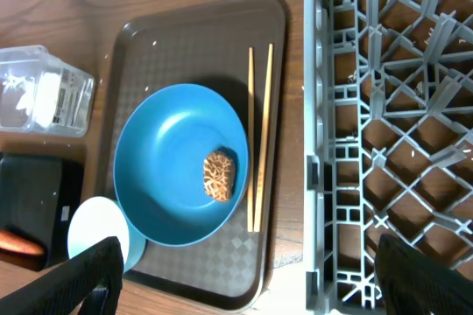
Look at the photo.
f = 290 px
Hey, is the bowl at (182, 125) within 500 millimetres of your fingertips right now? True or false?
True

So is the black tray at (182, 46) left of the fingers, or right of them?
Left

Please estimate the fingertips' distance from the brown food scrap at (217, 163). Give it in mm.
268 millimetres

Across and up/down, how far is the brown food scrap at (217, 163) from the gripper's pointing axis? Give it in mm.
44 millimetres to the left and 86 millimetres down

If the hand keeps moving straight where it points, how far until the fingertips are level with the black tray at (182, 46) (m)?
0.392 metres

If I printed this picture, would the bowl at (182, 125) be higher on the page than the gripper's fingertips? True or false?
True

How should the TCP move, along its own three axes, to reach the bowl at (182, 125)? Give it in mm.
102 millimetres to the left, 60 millimetres down and 321 millimetres forward

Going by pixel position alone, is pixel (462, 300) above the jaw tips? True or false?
False

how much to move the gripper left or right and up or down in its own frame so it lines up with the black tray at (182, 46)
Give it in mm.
108 millimetres to the left and 43 millimetres up

